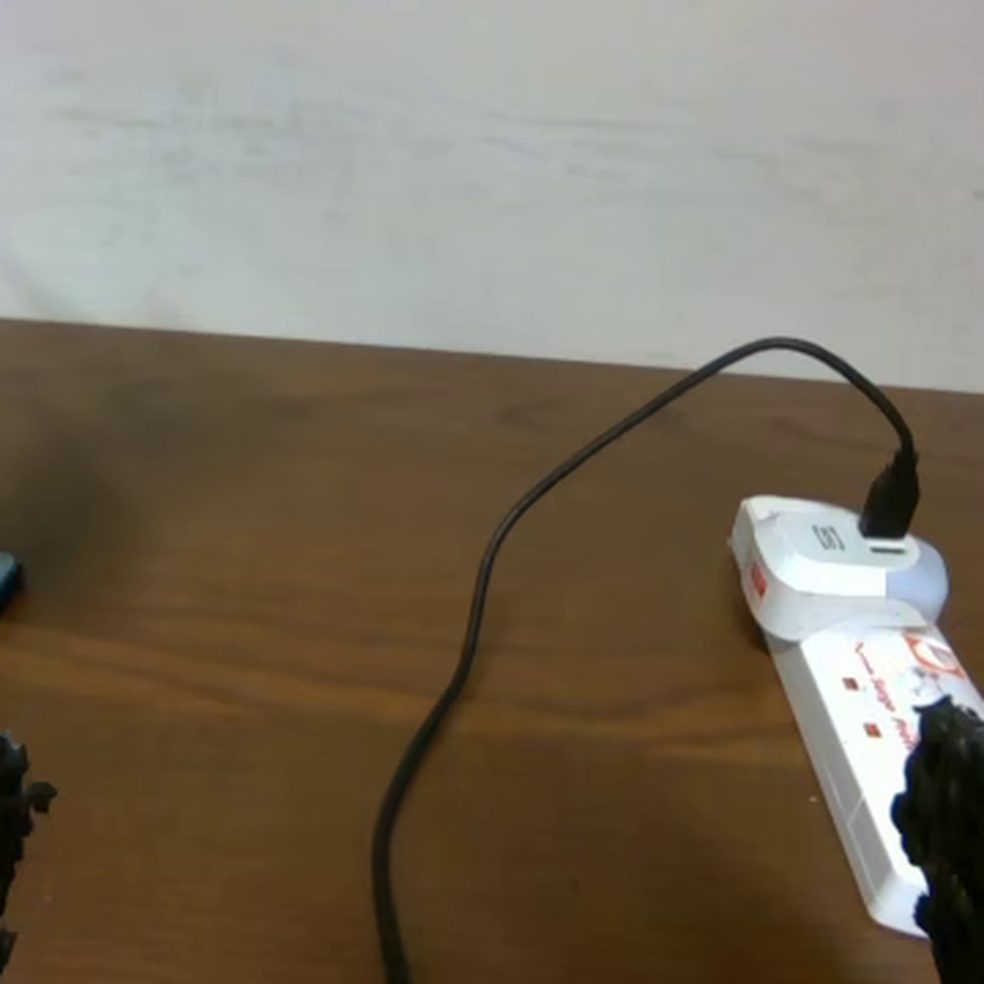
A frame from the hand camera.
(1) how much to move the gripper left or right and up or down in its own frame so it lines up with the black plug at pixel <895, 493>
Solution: 16.7 centimeters right, 6.6 centimeters down.
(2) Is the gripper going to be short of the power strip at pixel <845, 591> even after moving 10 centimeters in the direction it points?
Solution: Yes.
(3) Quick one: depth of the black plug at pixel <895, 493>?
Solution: Approx. 32.6 centimeters.
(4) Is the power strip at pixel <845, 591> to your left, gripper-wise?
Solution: No.
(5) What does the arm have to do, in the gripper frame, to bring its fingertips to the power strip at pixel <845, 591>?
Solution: 14.6 centimeters right, 9.6 centimeters down, 20.6 centimeters forward.
